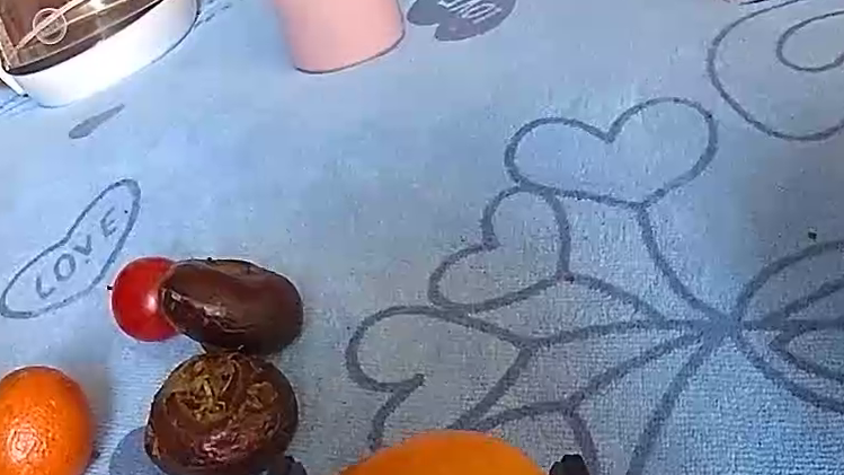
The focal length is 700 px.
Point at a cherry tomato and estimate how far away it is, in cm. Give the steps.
Pixel: (138, 282)
Edges: (142, 257), (143, 341)
Apparent span = √((143 − 142)² + (341 − 257)²) = 84 px
Actual span ≈ 2.7 cm
Depth = focal length × actual span / apparent span = 700 × 2.7 / 84 = 22.5 cm
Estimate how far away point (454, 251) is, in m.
0.219
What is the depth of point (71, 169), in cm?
32.5
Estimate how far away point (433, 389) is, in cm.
18.3
